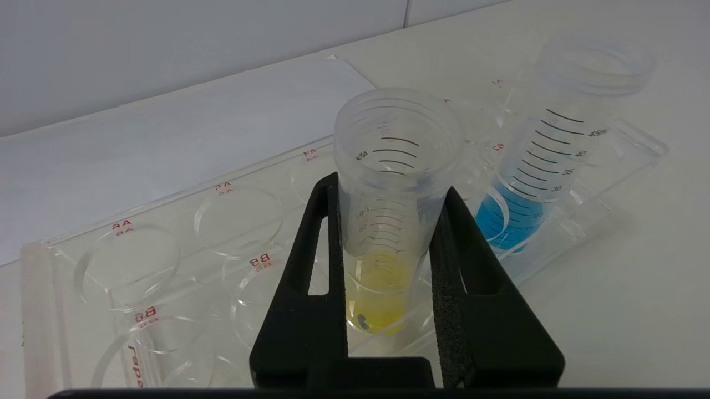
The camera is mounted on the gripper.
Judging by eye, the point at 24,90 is 236 mm from the camera.
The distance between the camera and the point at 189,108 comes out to 266 mm.
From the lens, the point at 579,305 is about 187 mm away.
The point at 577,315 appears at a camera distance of 184 mm.
